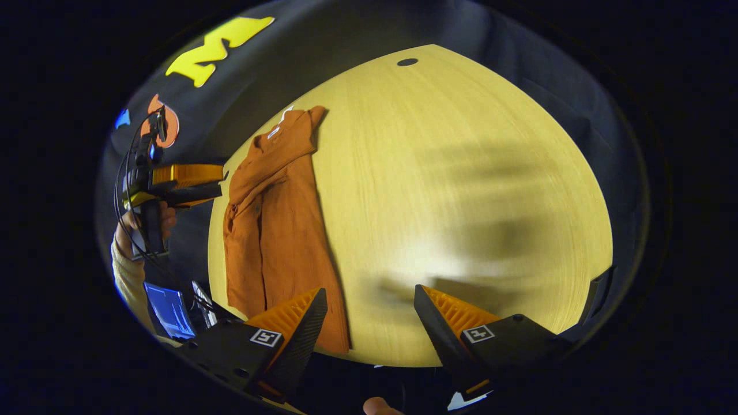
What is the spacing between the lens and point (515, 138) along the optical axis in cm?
15.4

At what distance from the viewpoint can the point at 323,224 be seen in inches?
10.16

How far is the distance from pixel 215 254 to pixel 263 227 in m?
0.448

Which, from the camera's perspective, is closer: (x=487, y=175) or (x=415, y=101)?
(x=487, y=175)

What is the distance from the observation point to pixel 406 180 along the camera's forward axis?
0.214m

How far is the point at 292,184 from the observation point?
1.031 feet

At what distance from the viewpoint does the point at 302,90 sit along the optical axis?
18.41 inches

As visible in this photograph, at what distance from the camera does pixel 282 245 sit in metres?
0.284

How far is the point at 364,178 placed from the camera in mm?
246

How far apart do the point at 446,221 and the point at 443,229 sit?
1.1cm

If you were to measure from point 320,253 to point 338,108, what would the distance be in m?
0.338

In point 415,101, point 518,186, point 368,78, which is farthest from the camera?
point 368,78

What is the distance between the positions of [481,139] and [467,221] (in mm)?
116

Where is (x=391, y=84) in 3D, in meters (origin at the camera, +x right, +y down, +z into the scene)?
(0.044, -0.294, 0.290)

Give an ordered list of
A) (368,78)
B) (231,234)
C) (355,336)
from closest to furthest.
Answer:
(355,336)
(368,78)
(231,234)

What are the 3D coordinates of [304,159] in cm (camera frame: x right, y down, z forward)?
(-12.3, -11.1, 31.6)

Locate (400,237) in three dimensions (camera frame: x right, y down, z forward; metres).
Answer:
(0.033, 0.031, 0.198)

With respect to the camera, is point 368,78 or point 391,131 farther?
point 368,78

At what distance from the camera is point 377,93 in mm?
299

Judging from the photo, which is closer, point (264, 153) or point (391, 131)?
point (391, 131)

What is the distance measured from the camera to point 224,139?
546mm

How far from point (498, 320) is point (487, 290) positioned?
0.088 metres

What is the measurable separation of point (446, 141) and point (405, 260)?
168mm
